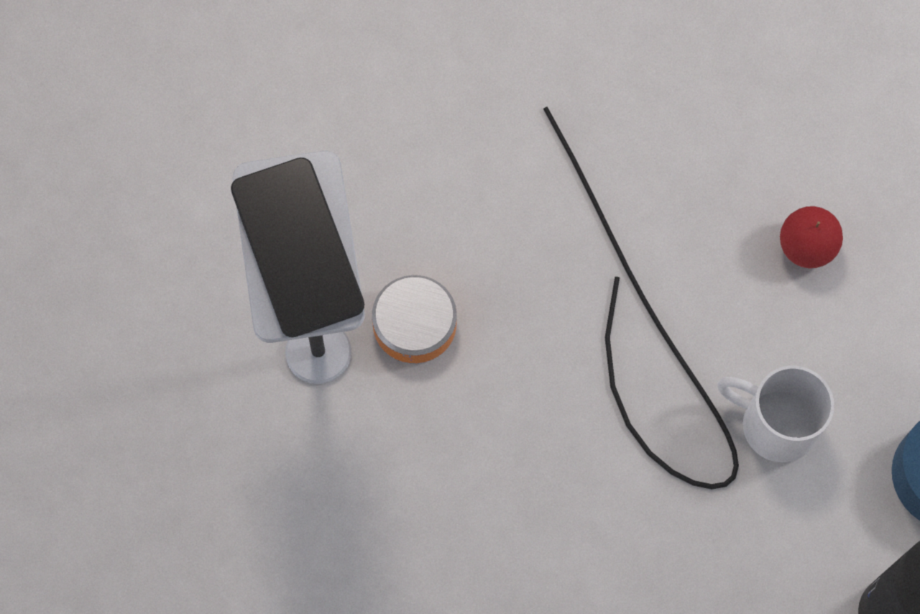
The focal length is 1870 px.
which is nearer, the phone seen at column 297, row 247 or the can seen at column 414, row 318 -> The phone.
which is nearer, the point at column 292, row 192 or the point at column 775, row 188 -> The point at column 292, row 192.
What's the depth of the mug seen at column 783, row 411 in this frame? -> 1.87 m.
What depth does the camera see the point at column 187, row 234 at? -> 1.93 m.
